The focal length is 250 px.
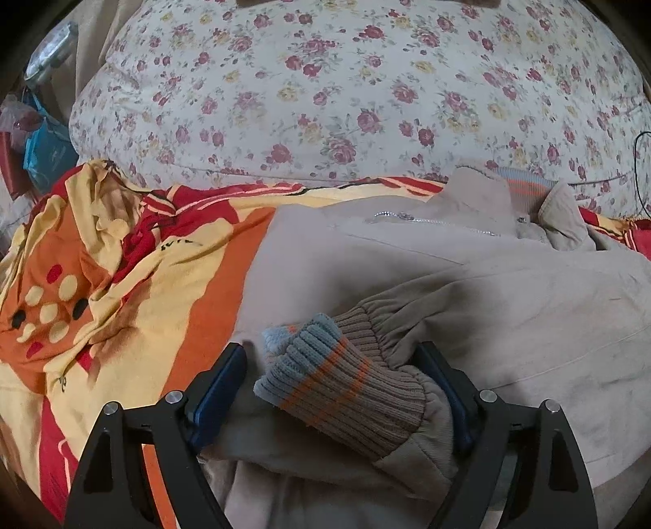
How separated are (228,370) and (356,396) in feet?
0.17

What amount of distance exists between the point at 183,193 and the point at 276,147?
0.16 meters

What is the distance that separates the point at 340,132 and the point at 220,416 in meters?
0.30

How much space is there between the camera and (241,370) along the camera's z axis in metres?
0.10

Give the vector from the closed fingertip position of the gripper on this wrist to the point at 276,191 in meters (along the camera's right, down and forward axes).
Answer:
(-0.065, -0.143, 0.172)

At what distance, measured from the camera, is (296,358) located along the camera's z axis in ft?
0.24

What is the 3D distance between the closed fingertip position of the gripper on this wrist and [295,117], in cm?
27.5

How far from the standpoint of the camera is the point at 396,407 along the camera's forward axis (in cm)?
7.2

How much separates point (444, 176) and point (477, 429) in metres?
0.28

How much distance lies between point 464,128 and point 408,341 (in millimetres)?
284

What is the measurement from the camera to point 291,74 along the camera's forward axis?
0.24 metres

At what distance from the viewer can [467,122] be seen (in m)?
0.23

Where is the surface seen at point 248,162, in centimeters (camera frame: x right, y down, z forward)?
(-10.5, -15.1, 29.5)

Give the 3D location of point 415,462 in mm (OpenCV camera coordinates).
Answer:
(28, 60, 61)

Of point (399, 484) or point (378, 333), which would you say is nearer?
point (399, 484)

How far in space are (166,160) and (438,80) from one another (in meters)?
0.41

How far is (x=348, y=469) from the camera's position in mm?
72

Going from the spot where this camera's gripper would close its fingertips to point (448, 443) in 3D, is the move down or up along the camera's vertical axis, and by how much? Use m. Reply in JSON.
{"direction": "down", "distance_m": 0.019}

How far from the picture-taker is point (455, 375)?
0.08 m

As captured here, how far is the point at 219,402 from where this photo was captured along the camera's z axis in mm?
76

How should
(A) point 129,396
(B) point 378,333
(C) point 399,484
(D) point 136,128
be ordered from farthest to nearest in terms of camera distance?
1. (D) point 136,128
2. (A) point 129,396
3. (B) point 378,333
4. (C) point 399,484

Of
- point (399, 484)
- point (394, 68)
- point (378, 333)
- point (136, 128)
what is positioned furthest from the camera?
point (136, 128)

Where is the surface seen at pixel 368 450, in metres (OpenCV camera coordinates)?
(0.014, 0.060, 0.071)

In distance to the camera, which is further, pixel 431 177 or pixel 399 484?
pixel 431 177

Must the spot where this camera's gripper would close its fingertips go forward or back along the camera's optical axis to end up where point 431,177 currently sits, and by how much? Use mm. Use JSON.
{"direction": "forward", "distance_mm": 134}

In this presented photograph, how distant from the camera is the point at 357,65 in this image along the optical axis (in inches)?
9.06
